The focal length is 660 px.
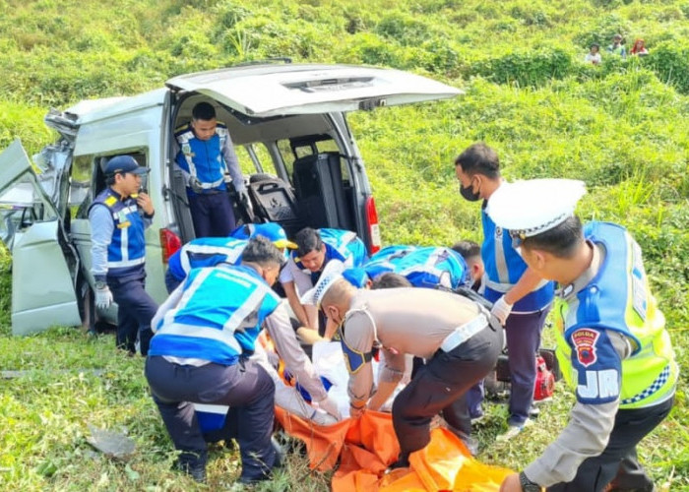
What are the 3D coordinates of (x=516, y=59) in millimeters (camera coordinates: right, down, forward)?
(3609, -3919, 13781)

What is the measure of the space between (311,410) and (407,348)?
2.42ft

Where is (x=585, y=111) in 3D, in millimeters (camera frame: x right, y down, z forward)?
(3901, -2178, 10633)

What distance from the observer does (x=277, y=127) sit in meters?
6.07

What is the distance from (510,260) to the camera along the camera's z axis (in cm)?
357

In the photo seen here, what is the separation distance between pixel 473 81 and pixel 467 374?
10570 mm

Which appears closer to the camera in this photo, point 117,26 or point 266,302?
point 266,302

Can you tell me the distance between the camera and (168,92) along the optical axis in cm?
437

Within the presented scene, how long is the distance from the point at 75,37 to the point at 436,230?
530 inches

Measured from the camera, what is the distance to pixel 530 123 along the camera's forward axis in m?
10.5

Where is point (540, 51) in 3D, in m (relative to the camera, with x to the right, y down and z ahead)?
(4.19, -4.15, 13.99)

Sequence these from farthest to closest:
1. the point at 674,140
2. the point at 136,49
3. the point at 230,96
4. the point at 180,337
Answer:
the point at 136,49, the point at 674,140, the point at 230,96, the point at 180,337

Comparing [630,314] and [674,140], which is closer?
[630,314]

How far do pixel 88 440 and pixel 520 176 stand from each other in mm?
6734

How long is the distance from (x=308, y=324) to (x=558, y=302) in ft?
8.16

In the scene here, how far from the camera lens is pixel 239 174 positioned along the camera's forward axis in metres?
5.28

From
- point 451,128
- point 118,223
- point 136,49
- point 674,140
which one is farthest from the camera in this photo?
point 136,49

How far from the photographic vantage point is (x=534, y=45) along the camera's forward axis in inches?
615

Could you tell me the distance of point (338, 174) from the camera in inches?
211

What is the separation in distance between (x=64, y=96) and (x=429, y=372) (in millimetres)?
12083

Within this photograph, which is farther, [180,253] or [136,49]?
[136,49]

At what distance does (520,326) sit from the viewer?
3.62 meters

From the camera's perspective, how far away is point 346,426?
130 inches
